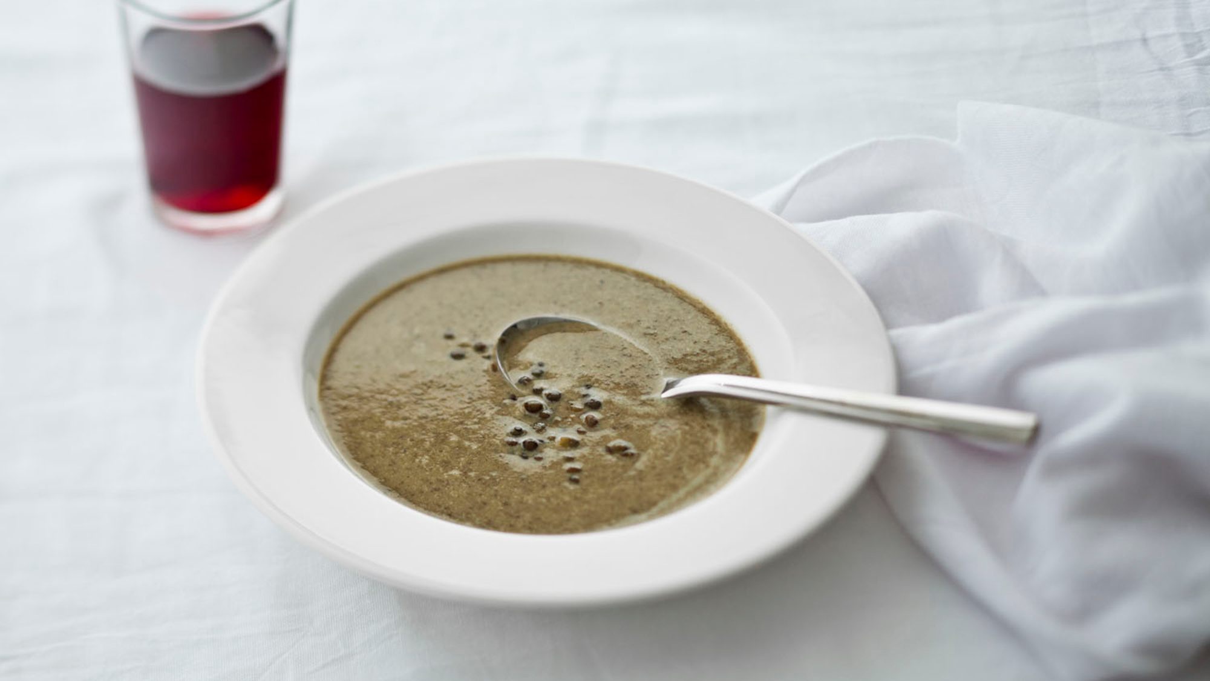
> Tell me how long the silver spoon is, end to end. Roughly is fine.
Somewhere around 18 cm.
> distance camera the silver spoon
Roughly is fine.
Around 64 cm.
